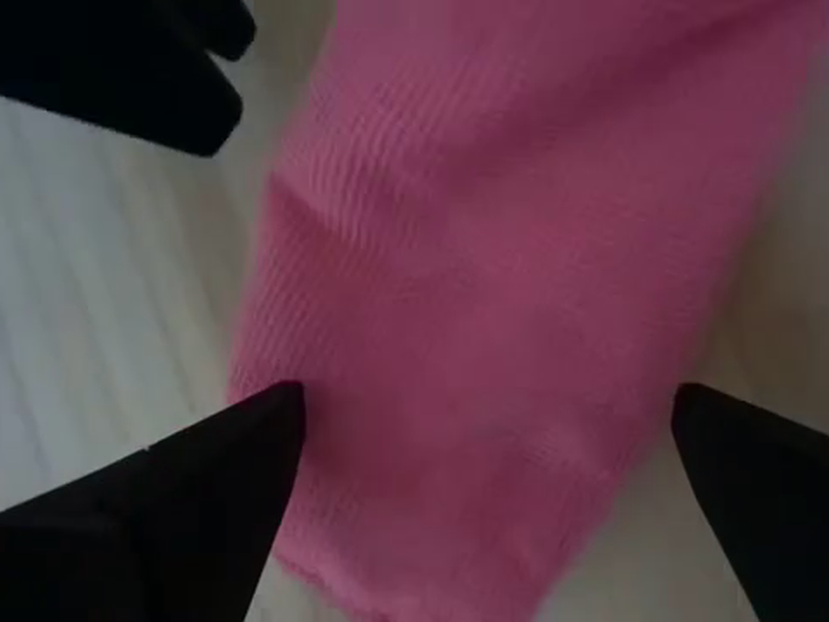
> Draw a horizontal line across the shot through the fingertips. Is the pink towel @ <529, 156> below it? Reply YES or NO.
NO
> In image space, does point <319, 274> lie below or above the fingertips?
above
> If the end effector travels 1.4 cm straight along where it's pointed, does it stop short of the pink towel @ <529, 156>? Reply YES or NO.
YES
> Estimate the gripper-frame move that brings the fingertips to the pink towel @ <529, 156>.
right: 0.6 cm, up: 4.7 cm, forward: 2.5 cm
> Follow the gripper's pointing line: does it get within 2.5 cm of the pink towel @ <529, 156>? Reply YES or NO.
NO
